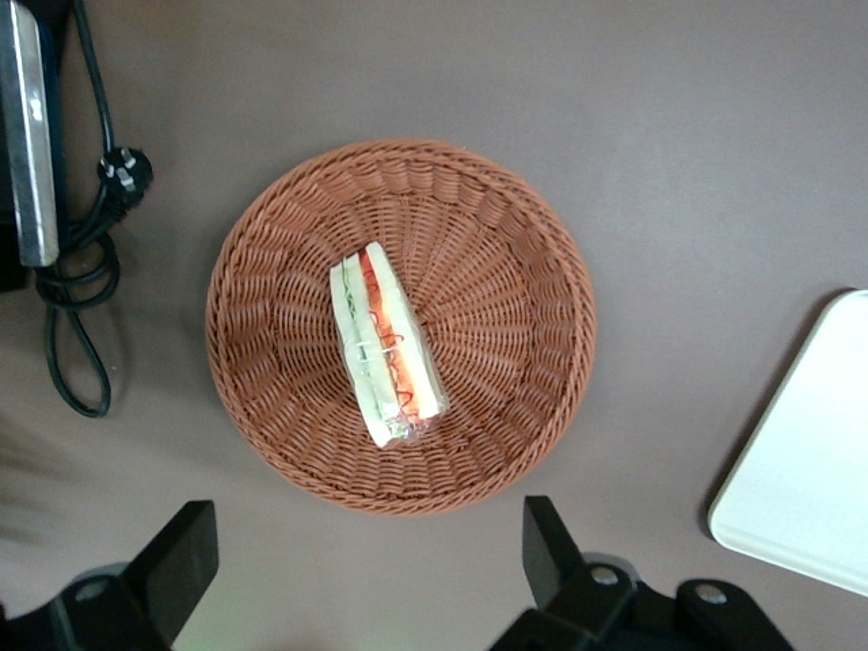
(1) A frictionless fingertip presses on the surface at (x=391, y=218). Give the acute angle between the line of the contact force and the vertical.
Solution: 9 degrees.
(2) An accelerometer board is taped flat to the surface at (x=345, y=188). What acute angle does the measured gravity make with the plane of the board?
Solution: 32 degrees.
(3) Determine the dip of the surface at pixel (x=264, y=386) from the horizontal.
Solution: 57 degrees.
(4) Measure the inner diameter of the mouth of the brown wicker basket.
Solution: 27.2cm.
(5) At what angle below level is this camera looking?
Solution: 77 degrees.
